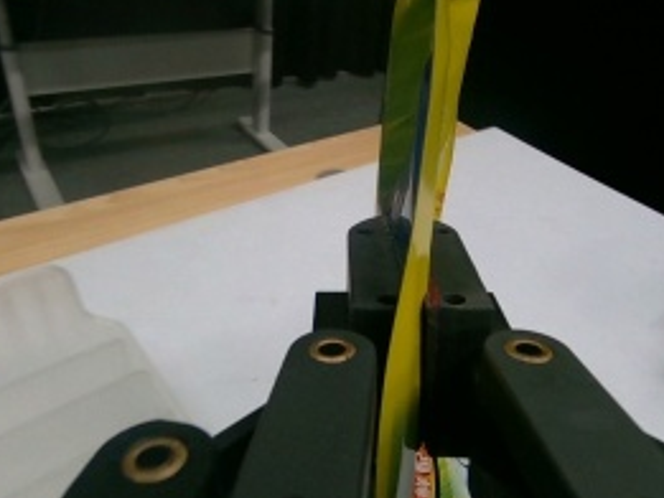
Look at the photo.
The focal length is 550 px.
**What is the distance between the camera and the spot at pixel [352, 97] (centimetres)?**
232.2 centimetres

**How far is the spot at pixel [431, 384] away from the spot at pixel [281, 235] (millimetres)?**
391 millimetres

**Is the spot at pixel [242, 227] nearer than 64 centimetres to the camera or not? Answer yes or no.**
Yes

